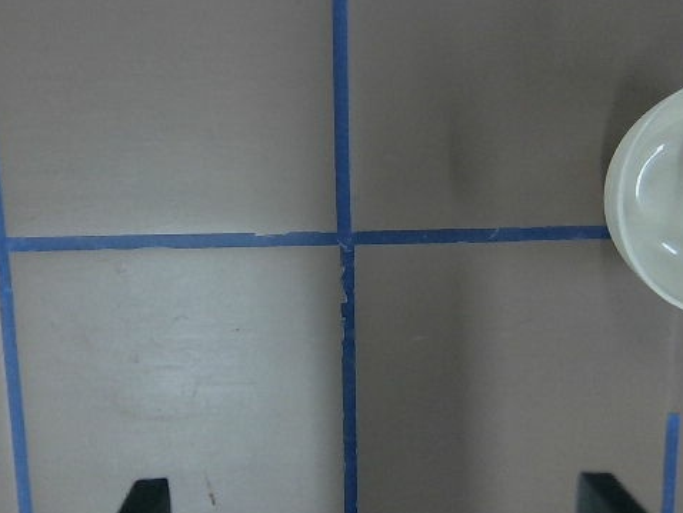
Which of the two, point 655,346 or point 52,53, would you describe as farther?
point 655,346

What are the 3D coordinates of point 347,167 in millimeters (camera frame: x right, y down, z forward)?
(4, -61, 456)

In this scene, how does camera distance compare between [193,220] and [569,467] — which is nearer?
[193,220]

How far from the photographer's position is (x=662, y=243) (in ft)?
1.556

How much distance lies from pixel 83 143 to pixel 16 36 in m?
0.081

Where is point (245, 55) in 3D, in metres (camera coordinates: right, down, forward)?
(-0.064, -0.135, 0.440)

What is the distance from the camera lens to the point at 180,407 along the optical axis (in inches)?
18.77

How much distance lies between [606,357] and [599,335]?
0.018 meters

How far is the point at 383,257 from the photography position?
46.8cm

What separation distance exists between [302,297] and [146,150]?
0.148 metres

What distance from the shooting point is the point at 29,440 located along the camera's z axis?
474 millimetres

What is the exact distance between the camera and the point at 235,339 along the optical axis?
18.55 inches

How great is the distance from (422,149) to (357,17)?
0.097 metres

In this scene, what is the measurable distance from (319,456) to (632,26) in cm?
37.2

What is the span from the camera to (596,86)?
458 mm

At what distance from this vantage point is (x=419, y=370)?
48.3 cm

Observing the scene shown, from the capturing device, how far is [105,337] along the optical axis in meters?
0.465

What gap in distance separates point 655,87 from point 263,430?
0.365m

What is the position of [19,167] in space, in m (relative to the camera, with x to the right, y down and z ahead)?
(-0.219, -0.060, 0.443)

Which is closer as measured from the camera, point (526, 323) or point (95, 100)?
point (95, 100)

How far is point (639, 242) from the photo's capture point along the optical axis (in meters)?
0.468
